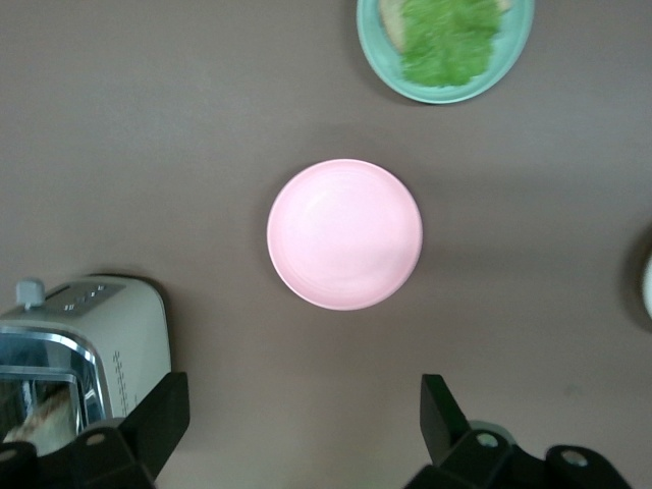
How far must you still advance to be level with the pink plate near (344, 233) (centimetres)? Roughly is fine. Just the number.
38
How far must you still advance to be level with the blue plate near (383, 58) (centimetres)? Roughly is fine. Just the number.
33
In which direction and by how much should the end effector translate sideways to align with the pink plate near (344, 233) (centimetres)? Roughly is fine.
3 right
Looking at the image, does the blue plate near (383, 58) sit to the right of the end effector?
yes
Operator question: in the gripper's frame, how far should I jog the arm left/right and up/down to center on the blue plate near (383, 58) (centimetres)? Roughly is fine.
8 right; 26 up
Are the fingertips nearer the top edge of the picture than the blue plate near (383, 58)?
no
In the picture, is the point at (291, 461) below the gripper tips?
yes
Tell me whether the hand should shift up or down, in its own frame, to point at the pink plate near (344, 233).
up
